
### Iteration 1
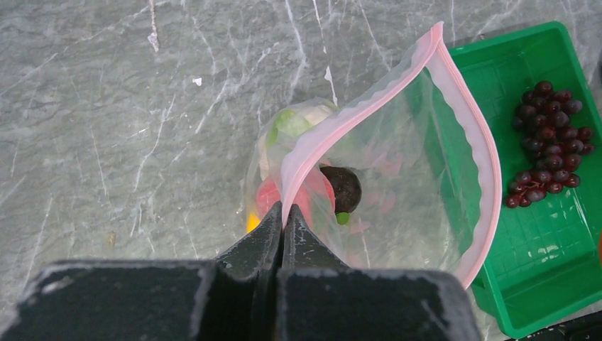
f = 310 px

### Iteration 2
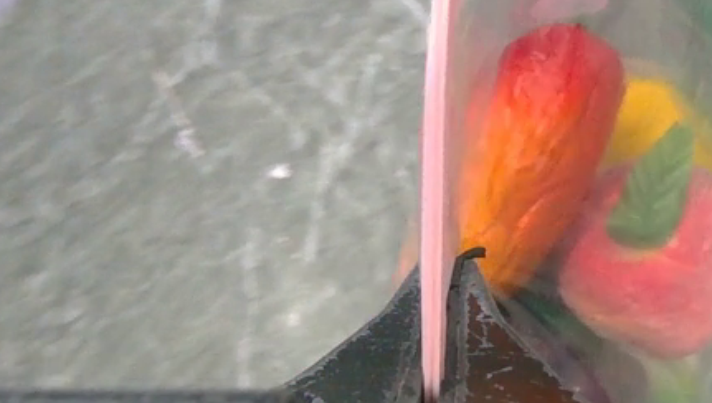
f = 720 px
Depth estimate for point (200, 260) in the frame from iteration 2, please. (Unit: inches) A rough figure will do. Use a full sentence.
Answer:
The distance from the camera to point (200, 260) in the frame from iteration 2 comes out to 21 inches.
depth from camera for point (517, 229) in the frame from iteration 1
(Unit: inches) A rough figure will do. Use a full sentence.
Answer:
The depth of point (517, 229) in the frame from iteration 1 is 18 inches.
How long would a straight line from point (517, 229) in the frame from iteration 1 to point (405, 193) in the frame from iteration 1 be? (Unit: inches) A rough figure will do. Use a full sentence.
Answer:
The straight-line distance between point (517, 229) in the frame from iteration 1 and point (405, 193) in the frame from iteration 1 is 7 inches.
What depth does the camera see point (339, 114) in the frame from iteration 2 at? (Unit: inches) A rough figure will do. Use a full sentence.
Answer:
The distance from the camera to point (339, 114) in the frame from iteration 2 comes out to 20 inches.
